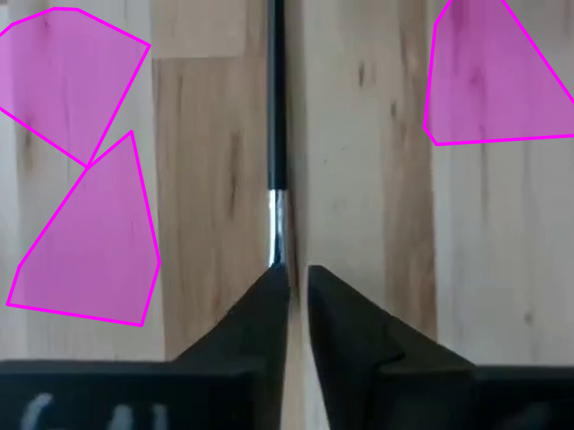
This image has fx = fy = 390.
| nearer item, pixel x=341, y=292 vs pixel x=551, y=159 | Pixel x=341, y=292 |
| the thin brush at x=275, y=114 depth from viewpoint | 122 millimetres |
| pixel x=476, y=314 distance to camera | 127 millimetres |
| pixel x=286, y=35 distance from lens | 122 millimetres |
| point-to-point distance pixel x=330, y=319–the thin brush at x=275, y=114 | 69 millimetres |
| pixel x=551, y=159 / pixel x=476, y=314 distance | 56 millimetres |
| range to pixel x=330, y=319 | 82 millimetres |
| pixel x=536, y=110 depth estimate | 128 millimetres |
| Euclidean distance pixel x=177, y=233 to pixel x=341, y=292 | 58 millimetres |
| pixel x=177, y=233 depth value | 121 millimetres |
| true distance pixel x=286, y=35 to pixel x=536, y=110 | 84 millimetres |
